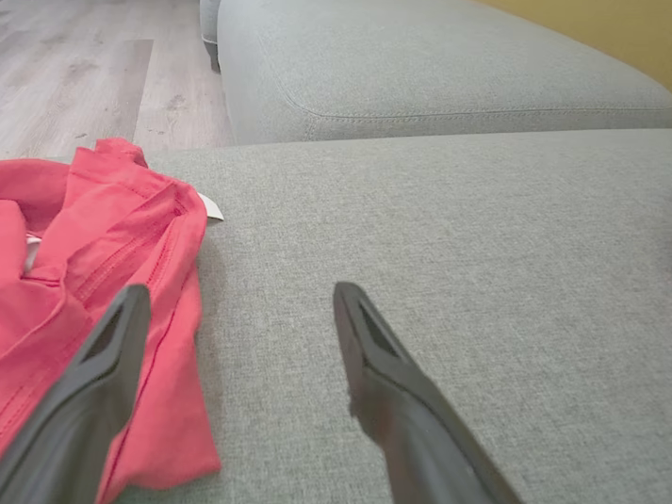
camera to the surface at (x=318, y=94) distance pls
A rough figure will do. Say it as you would aloud.
Fifty-seven centimetres.
camera to the surface at (x=253, y=498) distance pls
A rough figure will do. Say it as you would aloud.
Fifteen centimetres.
camera to the surface at (x=180, y=203) distance pls
A rough figure will do. Say it as you would aloud.
Twenty-four centimetres.
camera to the surface at (x=110, y=350) distance pls
A rough figure will do. Say it as you would aloud.
Seven centimetres.
camera to the surface at (x=663, y=298) distance pls
A rough figure will do. Say it as you would aloud.
Twenty-five centimetres.
camera to the surface at (x=242, y=328) distance pls
A rough figure will do. Say it as you would aloud.
Twenty centimetres.
